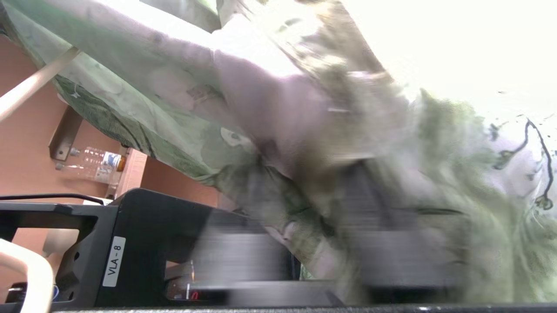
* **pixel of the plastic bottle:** <93, 163>
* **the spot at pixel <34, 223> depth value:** 0.25 metres
